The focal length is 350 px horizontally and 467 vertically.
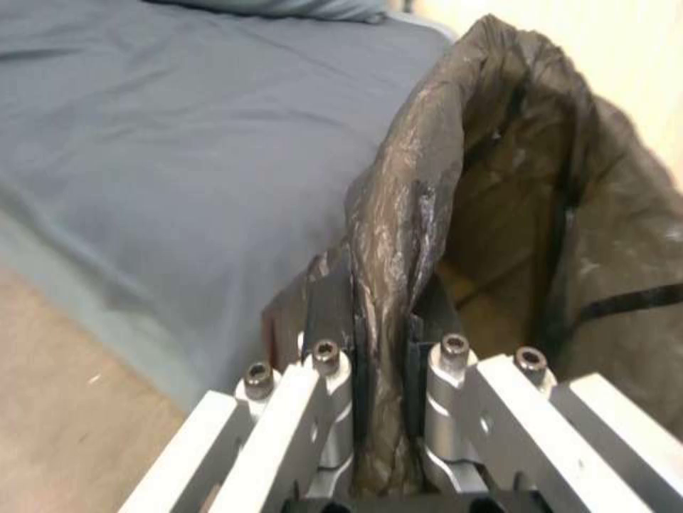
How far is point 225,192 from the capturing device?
328 mm

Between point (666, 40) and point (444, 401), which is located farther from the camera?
point (666, 40)

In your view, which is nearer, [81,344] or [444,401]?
[444,401]

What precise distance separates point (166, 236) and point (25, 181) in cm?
14.6

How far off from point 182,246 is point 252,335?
7.9cm

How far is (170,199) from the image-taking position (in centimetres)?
31.2

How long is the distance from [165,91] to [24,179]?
0.18 metres

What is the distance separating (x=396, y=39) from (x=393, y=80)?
17.7 centimetres

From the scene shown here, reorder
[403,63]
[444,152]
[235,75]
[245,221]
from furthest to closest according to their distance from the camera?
[403,63] > [235,75] > [245,221] > [444,152]

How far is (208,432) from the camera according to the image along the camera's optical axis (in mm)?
80

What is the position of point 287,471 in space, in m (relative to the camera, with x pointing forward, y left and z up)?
(0.071, 0.011, -0.032)

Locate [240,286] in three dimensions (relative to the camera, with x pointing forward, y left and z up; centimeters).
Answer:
(27.0, 7.7, -1.4)

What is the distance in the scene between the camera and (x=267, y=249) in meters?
0.29

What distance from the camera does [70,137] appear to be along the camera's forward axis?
35.5 cm

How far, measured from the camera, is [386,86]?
54.9 cm

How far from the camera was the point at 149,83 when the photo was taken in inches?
17.83

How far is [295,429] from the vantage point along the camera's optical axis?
7.4 centimetres

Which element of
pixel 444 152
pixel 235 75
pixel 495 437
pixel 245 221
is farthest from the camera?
pixel 235 75

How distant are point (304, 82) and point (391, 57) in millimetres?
207

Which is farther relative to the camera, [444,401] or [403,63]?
[403,63]

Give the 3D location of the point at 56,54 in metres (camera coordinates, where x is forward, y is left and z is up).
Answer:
(0.478, 0.391, 0.216)

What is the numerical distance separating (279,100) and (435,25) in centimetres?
55.7

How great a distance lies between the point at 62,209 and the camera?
0.29 m
